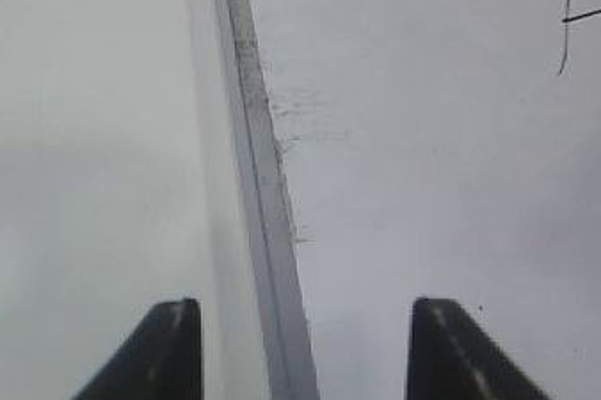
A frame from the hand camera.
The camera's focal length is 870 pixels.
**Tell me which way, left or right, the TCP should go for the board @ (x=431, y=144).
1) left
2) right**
2

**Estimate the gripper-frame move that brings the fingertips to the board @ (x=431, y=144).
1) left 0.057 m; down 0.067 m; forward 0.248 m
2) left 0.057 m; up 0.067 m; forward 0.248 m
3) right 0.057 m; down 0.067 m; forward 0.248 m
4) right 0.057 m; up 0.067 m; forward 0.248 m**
3

